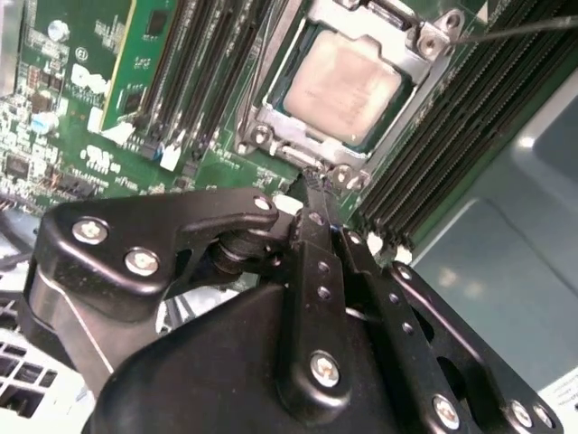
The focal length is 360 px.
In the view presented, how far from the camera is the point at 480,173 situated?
191 millimetres

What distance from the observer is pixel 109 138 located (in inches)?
7.09

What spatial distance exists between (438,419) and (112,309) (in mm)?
62

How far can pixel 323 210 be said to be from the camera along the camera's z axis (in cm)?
13.9

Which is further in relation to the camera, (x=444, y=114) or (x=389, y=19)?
(x=444, y=114)

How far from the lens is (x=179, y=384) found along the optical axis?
0.055 meters

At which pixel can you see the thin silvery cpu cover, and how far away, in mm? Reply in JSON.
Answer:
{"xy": [408, 38], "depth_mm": 150}

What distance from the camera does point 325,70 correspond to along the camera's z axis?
155mm

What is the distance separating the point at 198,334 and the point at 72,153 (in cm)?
16.2

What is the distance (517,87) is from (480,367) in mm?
138

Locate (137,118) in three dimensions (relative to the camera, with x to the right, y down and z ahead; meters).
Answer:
(-0.069, -0.044, 0.164)

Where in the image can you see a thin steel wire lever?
[515,30]

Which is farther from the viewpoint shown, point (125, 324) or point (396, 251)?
point (396, 251)

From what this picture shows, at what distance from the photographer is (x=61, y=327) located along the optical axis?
69 millimetres

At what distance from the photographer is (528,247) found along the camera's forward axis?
150 millimetres

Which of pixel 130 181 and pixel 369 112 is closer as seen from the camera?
pixel 369 112

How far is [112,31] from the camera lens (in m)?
0.154

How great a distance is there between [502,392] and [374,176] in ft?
0.408

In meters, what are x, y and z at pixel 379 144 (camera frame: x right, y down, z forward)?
(0.046, -0.035, 0.178)
